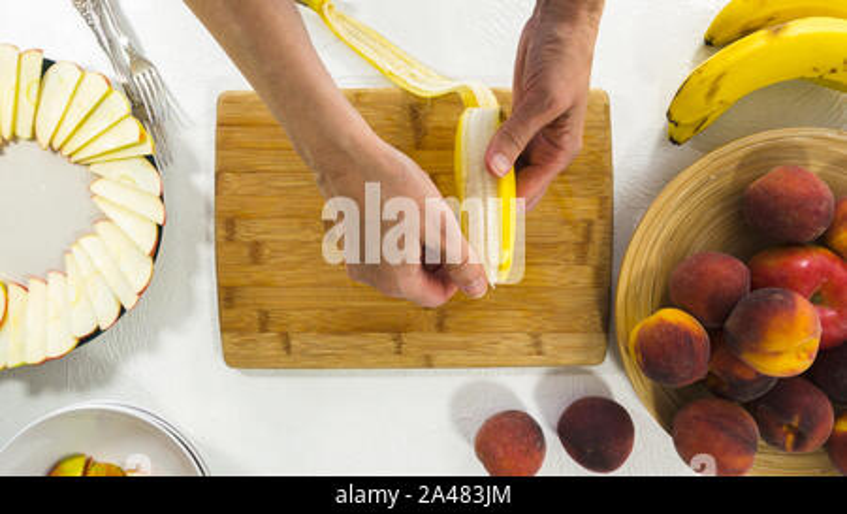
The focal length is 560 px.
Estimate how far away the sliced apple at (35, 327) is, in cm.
72.7
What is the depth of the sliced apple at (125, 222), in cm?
71.7
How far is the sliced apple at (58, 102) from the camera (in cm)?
71.5
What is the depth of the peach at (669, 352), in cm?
61.8
